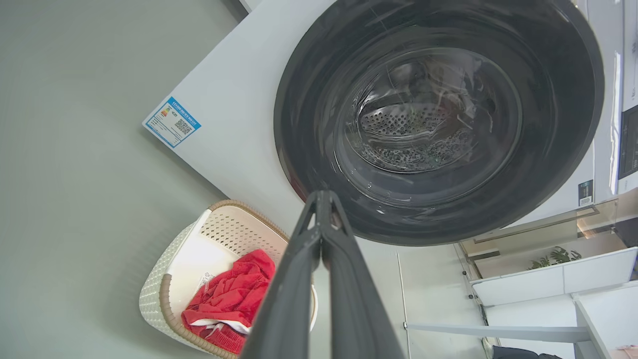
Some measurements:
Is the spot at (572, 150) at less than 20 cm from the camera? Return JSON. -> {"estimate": false}
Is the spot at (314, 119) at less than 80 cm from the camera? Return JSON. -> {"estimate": true}
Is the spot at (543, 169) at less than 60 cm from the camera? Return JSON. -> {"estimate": true}
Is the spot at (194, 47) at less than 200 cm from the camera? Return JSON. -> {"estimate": true}
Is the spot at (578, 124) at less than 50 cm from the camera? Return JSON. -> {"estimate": true}
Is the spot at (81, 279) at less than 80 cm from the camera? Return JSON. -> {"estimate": true}
